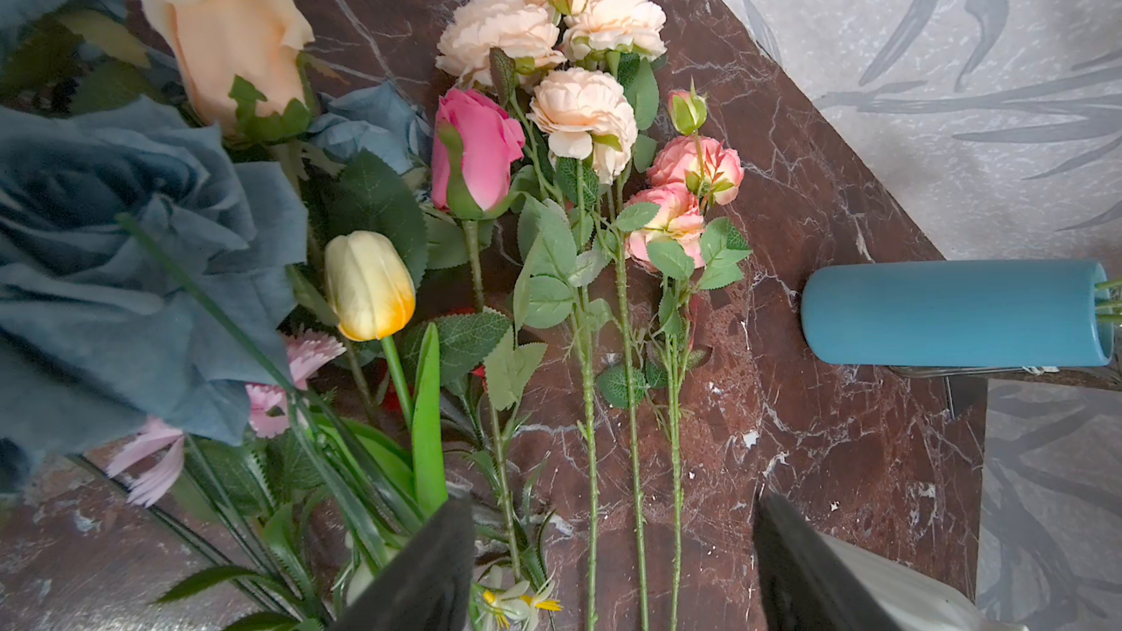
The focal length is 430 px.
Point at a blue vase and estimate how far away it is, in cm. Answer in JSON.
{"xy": [933, 312], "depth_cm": 36.3}
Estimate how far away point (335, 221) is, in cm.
20.3
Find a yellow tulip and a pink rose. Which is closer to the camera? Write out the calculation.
Yellow tulip: at (370, 294), depth ≈ 17.8 cm
Pink rose: at (705, 168), depth ≈ 33.6 cm
Depths: 17.8 < 33.6
Answer: yellow tulip
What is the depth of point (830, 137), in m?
0.535
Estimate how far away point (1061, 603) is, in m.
0.634
